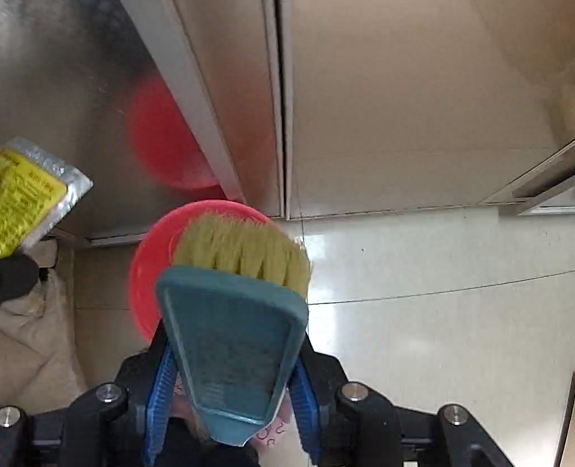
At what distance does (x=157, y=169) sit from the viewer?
0.337 meters

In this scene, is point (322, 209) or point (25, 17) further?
point (322, 209)

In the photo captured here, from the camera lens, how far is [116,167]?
314mm

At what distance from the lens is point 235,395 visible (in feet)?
0.336

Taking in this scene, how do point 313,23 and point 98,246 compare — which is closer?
point 313,23

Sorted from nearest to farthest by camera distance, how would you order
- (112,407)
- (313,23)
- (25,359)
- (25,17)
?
(112,407) < (25,17) < (313,23) < (25,359)

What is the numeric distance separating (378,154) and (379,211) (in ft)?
0.847

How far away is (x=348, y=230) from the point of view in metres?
0.641

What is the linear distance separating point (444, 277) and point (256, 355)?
632 millimetres

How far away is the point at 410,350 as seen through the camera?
598 mm

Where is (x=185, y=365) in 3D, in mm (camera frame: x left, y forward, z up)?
(29, 93, -39)

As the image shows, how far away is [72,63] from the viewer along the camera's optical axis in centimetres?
15.8

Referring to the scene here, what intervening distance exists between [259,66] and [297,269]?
6.55 inches

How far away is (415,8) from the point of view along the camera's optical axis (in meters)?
0.153

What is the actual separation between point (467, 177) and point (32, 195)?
513 millimetres

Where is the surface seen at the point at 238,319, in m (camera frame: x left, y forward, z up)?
(0.011, 0.076, -0.020)

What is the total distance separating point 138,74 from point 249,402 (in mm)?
193

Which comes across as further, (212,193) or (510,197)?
(510,197)

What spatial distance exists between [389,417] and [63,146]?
1.023 feet

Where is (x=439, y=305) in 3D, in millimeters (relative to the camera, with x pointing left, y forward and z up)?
(-301, 615, -137)

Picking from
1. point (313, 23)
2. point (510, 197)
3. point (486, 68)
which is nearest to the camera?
point (313, 23)

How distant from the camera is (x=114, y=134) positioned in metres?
0.252

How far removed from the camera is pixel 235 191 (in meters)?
0.403
